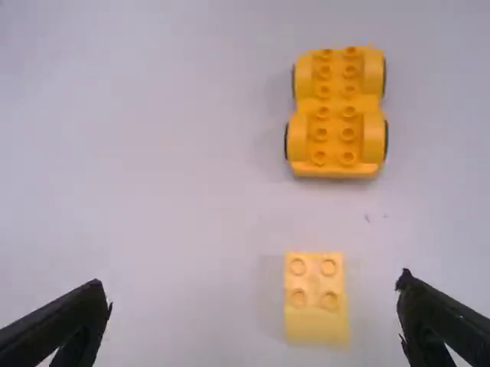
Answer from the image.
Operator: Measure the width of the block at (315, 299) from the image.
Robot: 1.3 inches
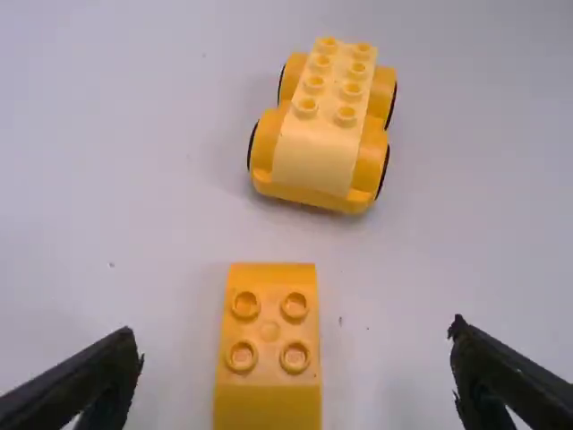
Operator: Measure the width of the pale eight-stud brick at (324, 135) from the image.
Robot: 1.2 inches
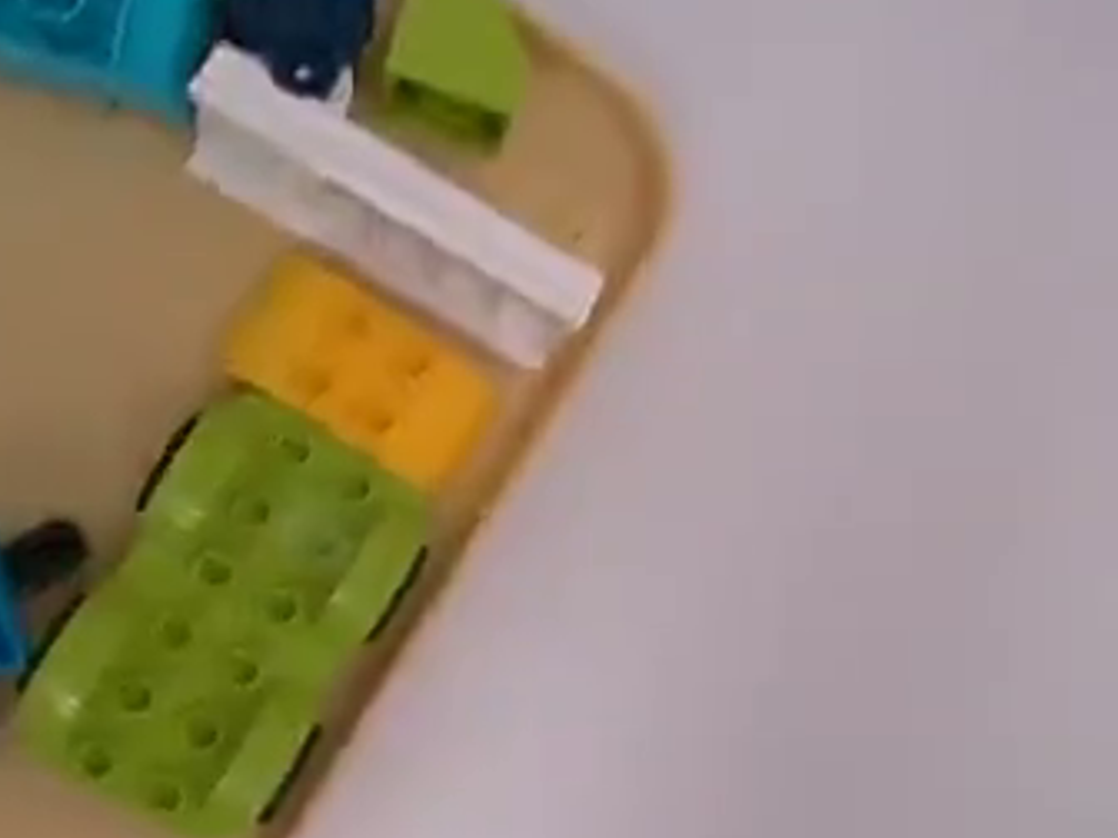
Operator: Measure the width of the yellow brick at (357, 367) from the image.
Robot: 1.3 inches
